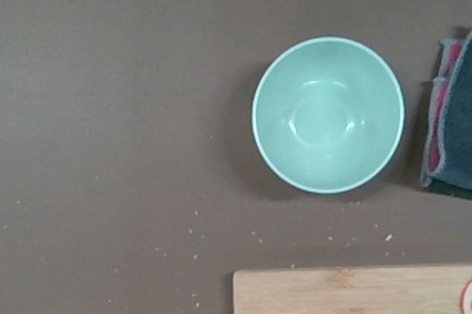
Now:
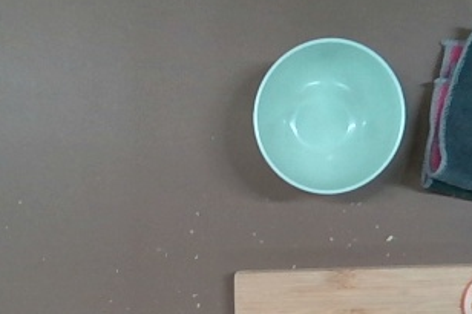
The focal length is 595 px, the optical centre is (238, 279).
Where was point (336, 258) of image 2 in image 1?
[335, 257]
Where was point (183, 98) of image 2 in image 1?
[181, 98]
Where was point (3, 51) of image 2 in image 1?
[2, 50]
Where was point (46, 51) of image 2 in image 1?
[45, 50]
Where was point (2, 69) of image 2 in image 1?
[0, 69]
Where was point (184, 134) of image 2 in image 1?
[183, 133]
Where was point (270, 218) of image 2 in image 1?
[269, 217]
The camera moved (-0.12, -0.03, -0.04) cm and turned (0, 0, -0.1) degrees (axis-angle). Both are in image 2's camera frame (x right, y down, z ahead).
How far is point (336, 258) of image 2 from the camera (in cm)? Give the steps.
Match in image 1: (335, 257)
Lens distortion: small
With the camera's turn undone = (335, 257) rotated by (0, 0, 0.1) degrees = (335, 257)
Shift in x = 335 - 336 = -1 px, too small to triangulate
Estimated depth: about 54.0 cm
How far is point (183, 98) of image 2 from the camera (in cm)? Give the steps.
Match in image 1: (181, 98)
Lens distortion: small
With the camera's turn undone = (181, 98) rotated by (0, 0, 0.1) degrees = (181, 98)
Shift in x = 181 - 183 = -2 px, too small to triangulate
Estimated depth: about 51.8 cm
